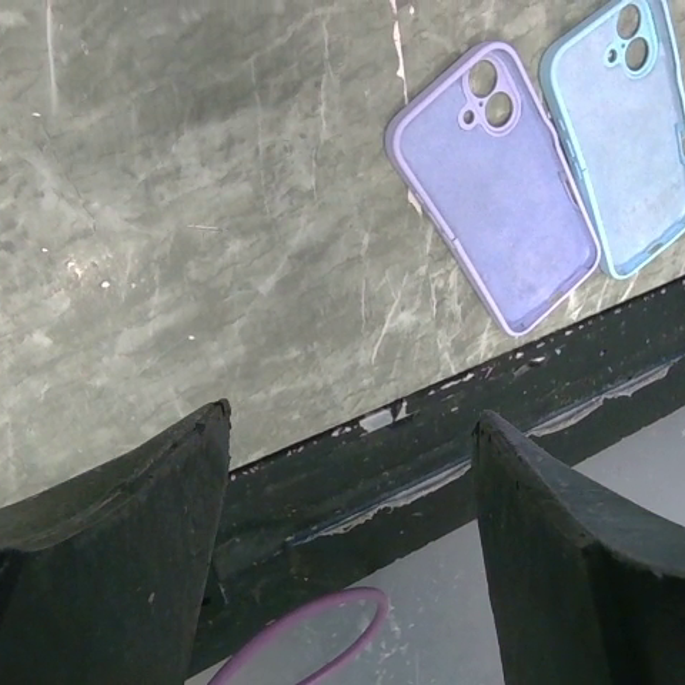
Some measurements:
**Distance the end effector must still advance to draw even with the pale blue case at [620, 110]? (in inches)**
around 9.1in

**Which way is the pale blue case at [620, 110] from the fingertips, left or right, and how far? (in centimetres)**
right: 13.6cm

